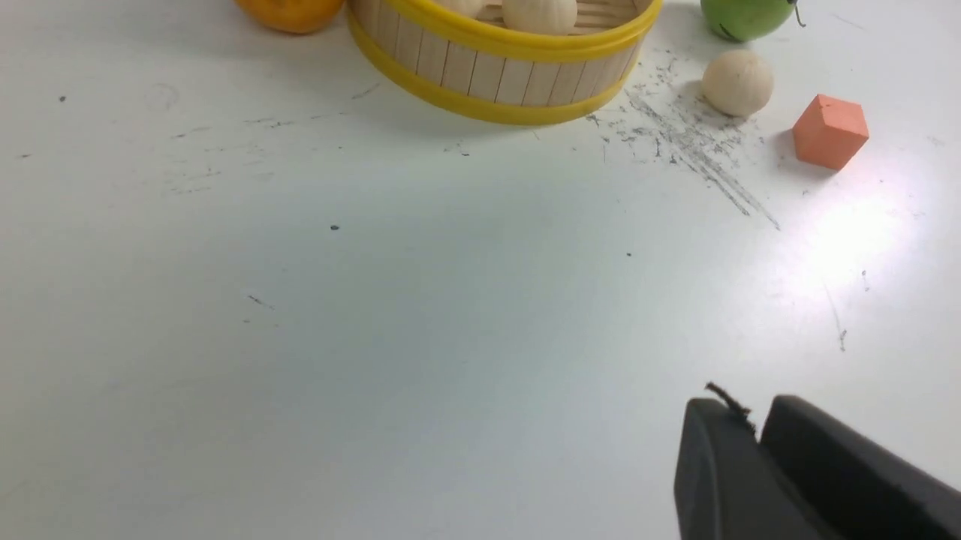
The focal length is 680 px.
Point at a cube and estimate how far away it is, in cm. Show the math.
Location: (829, 130)
Opposite edges: (821, 166), (839, 100)
Apparent size = √((839 - 821)² + (166 - 100)²) = 68 px
True size ≈ 4.8 cm
Distance = focal length · true size / apparent size = 680 · 4.8 / 68 = 48.0 cm
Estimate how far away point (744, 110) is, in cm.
50.2
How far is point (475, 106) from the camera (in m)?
0.451
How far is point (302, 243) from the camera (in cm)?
37.5
